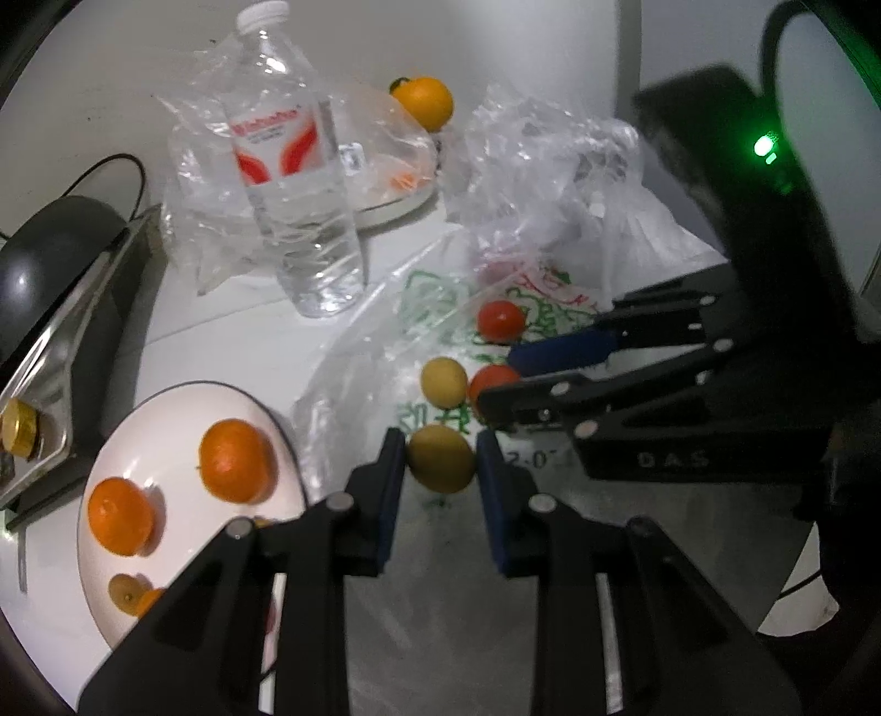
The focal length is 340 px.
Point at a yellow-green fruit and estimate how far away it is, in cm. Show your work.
Pixel: (439, 453)
Endpoints: (424, 426), (456, 491)
Apparent size = √((456 - 424)² + (491 - 426)²) = 72 px
Physical size ≈ 2.6 cm
Depth = focal length · physical size / apparent size = 340 · 2.6 / 72 = 12.3 cm
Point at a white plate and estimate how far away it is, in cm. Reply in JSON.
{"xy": [154, 446], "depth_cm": 15.0}
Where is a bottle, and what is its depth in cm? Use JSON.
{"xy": [276, 108], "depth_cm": 12.9}
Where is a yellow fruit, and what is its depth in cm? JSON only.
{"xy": [427, 98], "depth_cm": 36.1}
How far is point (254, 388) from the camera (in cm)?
19.9
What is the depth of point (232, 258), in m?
0.286
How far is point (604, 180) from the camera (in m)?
0.201
